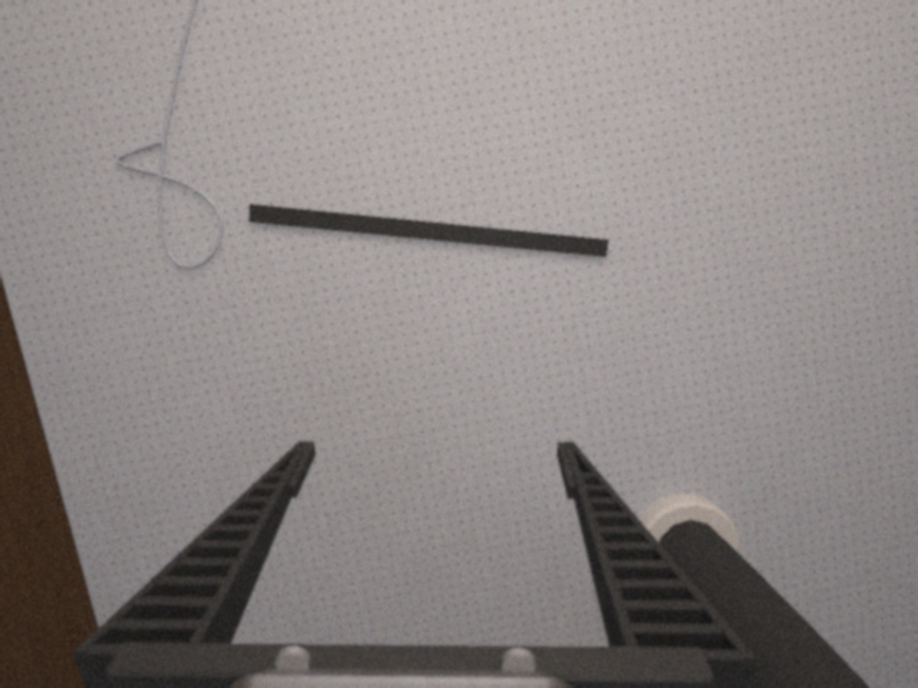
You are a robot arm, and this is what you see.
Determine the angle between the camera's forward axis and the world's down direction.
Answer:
7°.
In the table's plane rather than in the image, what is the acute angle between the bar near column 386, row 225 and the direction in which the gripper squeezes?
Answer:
6°.
